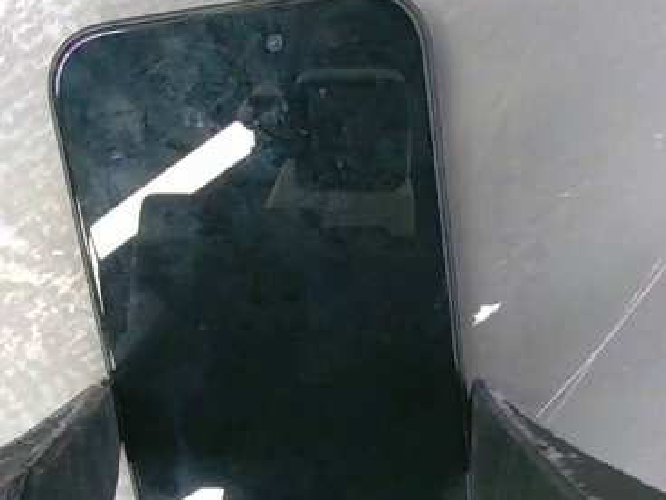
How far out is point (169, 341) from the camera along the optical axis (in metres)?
0.141

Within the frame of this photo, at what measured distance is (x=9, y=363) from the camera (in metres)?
0.147

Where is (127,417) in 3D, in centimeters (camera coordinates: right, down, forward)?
(-4.2, 3.4, 14.2)

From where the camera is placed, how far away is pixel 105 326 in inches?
5.51

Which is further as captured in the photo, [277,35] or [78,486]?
[277,35]

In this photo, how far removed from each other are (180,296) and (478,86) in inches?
2.82

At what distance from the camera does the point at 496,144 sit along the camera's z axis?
0.144 metres

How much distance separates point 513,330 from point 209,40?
8.3 cm

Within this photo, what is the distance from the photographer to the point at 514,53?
5.57 inches

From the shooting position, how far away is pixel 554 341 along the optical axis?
14.9 centimetres

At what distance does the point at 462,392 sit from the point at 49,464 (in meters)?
0.082

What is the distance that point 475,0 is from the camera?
14.0cm

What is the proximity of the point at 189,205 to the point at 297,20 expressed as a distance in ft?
0.130

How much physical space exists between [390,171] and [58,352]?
78mm

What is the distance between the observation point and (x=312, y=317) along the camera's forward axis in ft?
0.462

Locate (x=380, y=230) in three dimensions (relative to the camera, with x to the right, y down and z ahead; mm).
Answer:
(9, -3, 139)

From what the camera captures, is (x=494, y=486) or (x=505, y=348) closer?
(x=494, y=486)

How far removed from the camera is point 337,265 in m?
0.139

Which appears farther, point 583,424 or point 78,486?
point 583,424

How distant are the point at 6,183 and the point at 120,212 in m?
0.026

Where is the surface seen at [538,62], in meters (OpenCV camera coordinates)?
(0.040, -0.036, 0.142)
